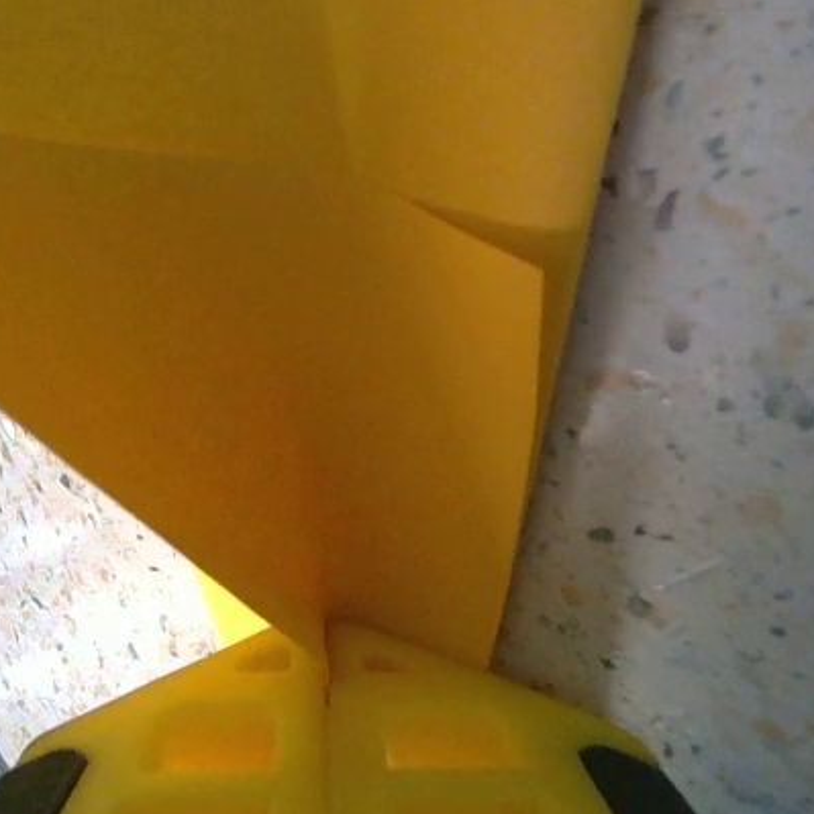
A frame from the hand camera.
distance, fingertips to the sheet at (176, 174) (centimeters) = 5.8
